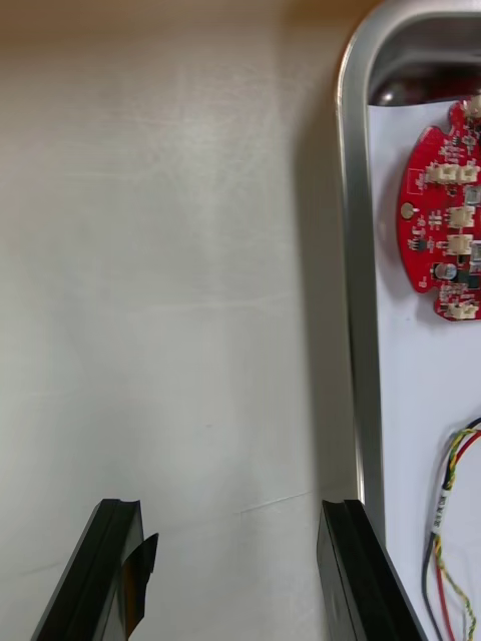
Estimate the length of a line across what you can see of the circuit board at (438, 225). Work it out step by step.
Actual size ≈ 7.5 cm
Edges: (438, 126), (438, 314)
Size in pixels = 314 − 126 = 188 px
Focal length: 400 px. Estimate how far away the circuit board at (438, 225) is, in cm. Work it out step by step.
Distance from the camera = focal length × actual size ÷ size in pixels = 400 × 7.5 ÷ 188 = 16.0 cm
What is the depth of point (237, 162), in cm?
15.5
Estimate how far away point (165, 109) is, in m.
0.147
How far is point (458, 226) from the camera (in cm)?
15.8
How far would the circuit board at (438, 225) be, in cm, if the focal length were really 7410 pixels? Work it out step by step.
Distance from the camera = focal length × actual size ÷ size in pixels = 7410 × 7.5 ÷ 188 = 295.6 cm
